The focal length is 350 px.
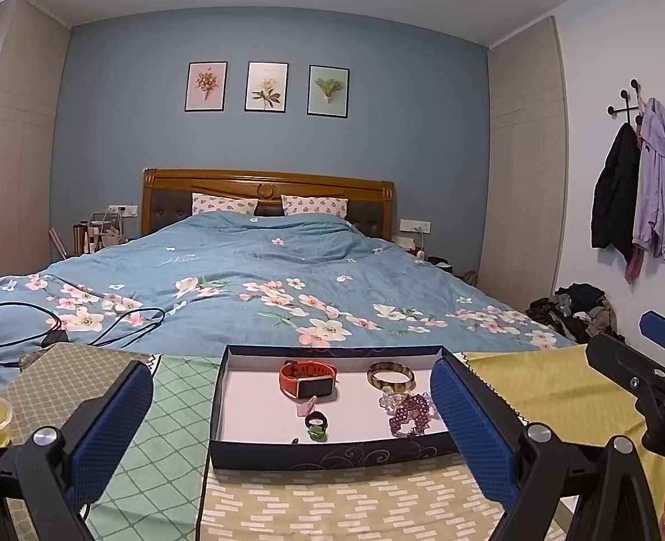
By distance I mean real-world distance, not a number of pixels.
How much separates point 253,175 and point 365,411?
222.8 cm

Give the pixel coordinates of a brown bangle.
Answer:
(391,376)

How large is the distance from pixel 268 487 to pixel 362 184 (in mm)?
2373

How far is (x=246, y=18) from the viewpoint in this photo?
2.115 meters

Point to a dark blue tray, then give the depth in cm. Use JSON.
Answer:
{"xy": [327, 456], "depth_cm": 26.0}

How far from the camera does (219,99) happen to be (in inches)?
87.91

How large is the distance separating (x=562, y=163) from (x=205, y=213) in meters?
2.346

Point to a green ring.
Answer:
(317, 422)

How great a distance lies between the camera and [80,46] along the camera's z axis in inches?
74.62

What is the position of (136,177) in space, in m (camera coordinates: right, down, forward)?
(-1.459, -0.708, 2.250)

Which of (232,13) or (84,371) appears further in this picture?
(232,13)

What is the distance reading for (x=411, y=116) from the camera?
2.475 metres

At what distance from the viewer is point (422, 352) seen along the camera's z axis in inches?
18.62

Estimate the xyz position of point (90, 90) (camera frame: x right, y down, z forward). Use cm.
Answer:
(-190.9, -147.2, 201.6)

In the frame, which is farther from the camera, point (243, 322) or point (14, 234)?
point (14, 234)

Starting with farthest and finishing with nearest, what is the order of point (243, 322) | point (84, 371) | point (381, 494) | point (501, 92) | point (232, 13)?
point (501, 92) → point (232, 13) → point (243, 322) → point (84, 371) → point (381, 494)

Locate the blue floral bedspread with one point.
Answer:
(259, 284)

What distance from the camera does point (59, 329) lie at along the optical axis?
0.575m

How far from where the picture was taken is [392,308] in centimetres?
107.3

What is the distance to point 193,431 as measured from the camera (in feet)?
0.935

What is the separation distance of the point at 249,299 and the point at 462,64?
2782 mm

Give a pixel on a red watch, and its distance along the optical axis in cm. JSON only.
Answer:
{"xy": [308, 379], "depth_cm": 36.9}
